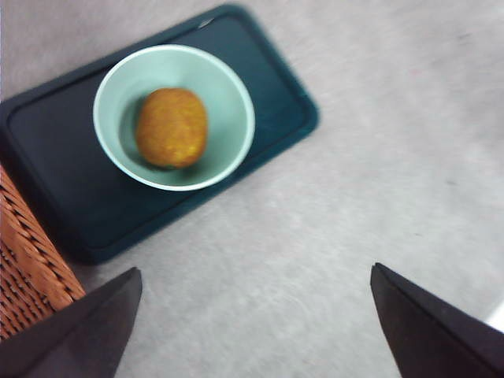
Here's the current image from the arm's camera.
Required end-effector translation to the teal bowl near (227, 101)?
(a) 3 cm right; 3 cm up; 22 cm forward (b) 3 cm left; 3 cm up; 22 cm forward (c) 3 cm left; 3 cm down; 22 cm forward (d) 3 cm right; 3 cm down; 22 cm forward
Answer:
(b) 3 cm left; 3 cm up; 22 cm forward
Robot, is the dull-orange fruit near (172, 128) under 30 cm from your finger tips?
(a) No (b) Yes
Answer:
(b) Yes
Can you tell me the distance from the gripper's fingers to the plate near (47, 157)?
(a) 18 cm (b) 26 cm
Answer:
(b) 26 cm
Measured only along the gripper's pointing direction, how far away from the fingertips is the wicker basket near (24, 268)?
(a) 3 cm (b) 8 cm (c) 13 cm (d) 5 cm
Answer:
(c) 13 cm
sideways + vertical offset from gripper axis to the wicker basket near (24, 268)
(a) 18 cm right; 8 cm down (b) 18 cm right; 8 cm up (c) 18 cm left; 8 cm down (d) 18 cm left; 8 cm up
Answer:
(c) 18 cm left; 8 cm down
